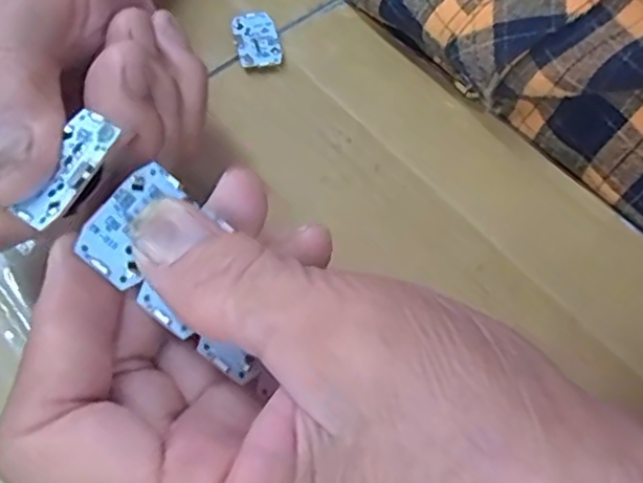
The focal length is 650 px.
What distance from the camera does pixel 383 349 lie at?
4.55 inches

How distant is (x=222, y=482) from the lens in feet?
0.39

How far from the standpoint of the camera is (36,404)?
0.12 metres

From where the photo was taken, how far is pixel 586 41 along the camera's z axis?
20.6 centimetres

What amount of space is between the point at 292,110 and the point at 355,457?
6.68 inches

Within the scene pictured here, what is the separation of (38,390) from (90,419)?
1.2 cm

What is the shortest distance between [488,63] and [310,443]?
0.15 metres

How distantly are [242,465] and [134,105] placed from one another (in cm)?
9.7

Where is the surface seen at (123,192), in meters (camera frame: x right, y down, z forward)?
(-0.048, -0.012, 0.154)

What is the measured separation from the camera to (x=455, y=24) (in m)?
0.23

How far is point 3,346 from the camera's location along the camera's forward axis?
0.21 meters

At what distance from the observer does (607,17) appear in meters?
0.20

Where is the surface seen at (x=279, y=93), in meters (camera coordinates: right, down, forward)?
(-0.018, -0.062, 0.262)

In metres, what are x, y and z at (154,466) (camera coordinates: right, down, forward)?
(-0.030, 0.040, 0.120)

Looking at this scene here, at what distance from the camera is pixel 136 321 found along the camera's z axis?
6.05 inches

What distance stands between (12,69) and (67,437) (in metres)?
0.09

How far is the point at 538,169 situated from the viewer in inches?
9.78

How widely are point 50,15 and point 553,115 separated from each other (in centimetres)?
18.0
